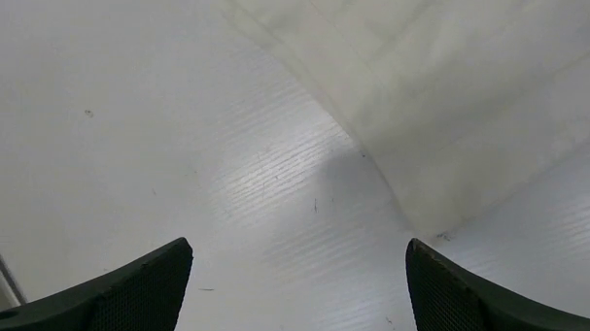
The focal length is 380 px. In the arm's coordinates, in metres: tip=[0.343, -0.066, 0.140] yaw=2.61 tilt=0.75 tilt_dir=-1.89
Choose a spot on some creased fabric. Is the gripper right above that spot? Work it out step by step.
Creased fabric: at (468, 74)
Where the gripper would land: (338, 197)
Error right in the picture ≈ 0.082 m
Error up in the picture ≈ 0.083 m
Picture right, in the arm's axes = (cos(yaw), sin(yaw)) = (cos(2.61), sin(2.61)) = (-0.862, 0.507)
Picture up, in the arm's axes = (-sin(yaw), cos(yaw)) = (-0.507, -0.862)
Move = error right · picture right + error up · picture up = 0.082 · (-0.862, 0.507) + 0.083 · (-0.507, -0.862) = (-0.113, -0.030) m
Target = tip + move = (0.343, -0.066) + (-0.113, -0.030) = (0.230, -0.096) m
Distance to move = √((-0.113)² + (-0.030)²) = 0.117 m
Lined up (within 0.02 m)? 0.117 ≥ 0.02, so no
